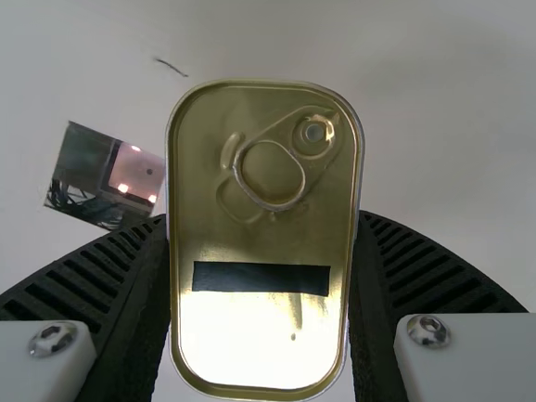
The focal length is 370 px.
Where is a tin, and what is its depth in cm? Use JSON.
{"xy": [264, 325], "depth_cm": 10.7}
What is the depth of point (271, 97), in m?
0.099
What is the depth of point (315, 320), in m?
0.107
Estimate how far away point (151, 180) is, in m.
0.237
